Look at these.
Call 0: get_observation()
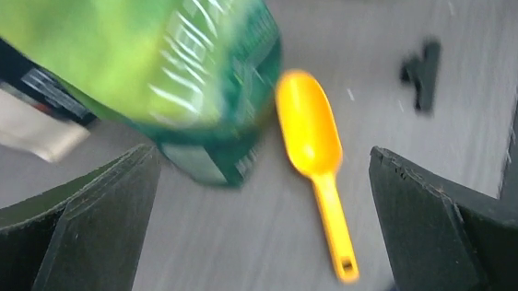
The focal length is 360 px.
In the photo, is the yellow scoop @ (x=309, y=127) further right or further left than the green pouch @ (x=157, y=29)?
right

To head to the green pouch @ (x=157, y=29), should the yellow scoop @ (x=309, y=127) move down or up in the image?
up

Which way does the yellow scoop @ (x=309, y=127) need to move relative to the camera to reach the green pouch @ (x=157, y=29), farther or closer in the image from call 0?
closer

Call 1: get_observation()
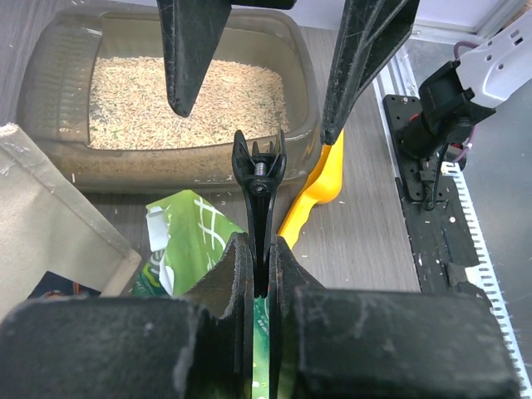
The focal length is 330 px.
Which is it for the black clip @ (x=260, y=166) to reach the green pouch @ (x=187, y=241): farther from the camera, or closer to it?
farther

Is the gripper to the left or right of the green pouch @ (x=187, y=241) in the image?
right

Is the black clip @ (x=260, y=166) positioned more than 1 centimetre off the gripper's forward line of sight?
Yes.

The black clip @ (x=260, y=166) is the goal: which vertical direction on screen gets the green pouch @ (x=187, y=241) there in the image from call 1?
up

